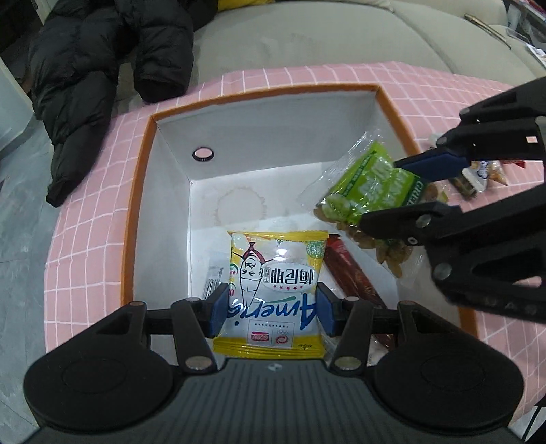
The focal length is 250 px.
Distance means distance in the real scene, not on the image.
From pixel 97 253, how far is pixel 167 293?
0.15 metres

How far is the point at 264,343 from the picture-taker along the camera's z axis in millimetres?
133

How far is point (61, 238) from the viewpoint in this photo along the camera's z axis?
281 mm

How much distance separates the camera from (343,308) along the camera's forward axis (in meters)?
0.11

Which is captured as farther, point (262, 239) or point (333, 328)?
point (262, 239)

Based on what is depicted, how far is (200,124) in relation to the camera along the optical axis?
0.21 metres

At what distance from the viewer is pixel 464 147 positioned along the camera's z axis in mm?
99

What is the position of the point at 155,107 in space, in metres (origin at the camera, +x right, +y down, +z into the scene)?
(-0.207, -0.210, 0.371)

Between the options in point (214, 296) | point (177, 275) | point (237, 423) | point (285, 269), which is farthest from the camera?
point (177, 275)

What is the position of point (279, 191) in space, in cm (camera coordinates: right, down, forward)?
(0.6, -4.1, 28.2)

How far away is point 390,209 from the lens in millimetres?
115

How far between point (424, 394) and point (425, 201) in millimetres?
109

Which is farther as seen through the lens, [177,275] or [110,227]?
[110,227]

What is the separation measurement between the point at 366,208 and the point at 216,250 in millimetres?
171

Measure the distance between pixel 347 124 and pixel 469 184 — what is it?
0.575 ft

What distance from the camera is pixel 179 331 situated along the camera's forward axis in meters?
0.07

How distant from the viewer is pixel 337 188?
0.469 feet
